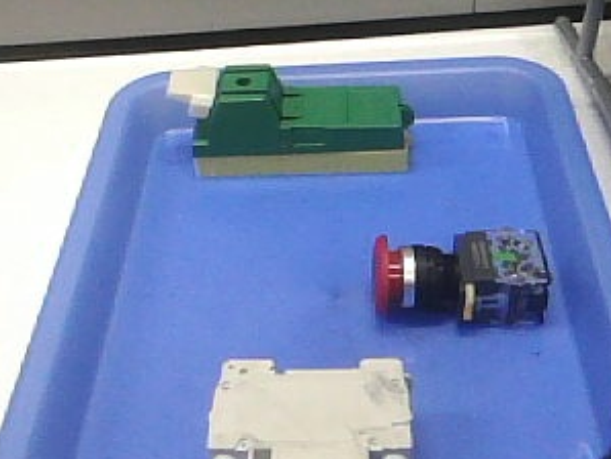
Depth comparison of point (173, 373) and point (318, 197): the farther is point (318, 197).
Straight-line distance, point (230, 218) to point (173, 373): 0.106 m.
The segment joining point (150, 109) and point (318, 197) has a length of 0.116 m.
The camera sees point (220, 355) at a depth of 0.462 m.
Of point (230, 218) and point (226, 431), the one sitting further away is point (230, 218).
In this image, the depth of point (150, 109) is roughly 0.577 m.
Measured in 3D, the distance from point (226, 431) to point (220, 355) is 0.079 m.
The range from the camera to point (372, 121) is 0.537 m.
